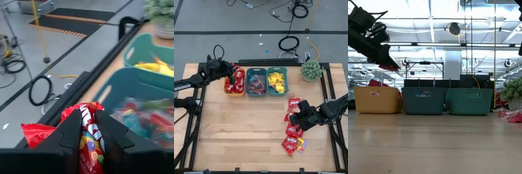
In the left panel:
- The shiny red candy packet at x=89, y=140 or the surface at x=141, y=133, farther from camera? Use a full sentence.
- Between the shiny red candy packet at x=89, y=140 and the surface at x=141, y=133, the one lying at greater depth is the surface at x=141, y=133.
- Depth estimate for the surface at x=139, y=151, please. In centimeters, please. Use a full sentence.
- Seen from the camera, the surface at x=139, y=151 lies at a depth of 4.8 centimeters.
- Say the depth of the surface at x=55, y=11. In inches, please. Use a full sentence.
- In this image, the depth of the surface at x=55, y=11 is roughly 133.1 inches.
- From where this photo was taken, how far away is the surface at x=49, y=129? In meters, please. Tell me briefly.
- The surface at x=49, y=129 is at a depth of 0.101 meters.
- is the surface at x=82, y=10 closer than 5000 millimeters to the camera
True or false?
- true
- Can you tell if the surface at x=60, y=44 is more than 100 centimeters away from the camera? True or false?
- true
